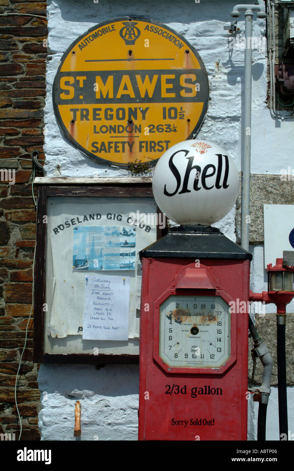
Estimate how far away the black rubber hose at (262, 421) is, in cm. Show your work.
Opposite edges: (262, 403), (260, 440)
Physical size ≈ 20.3 cm
Size in pixels = sqrt((262 - 260)^2 + (440 - 403)^2) = 37 px
Focal length ≈ 440 px
Distance from the camera = focal length * physical size / size in pixels = 440 * 20.3 / 37 = 241.4 cm
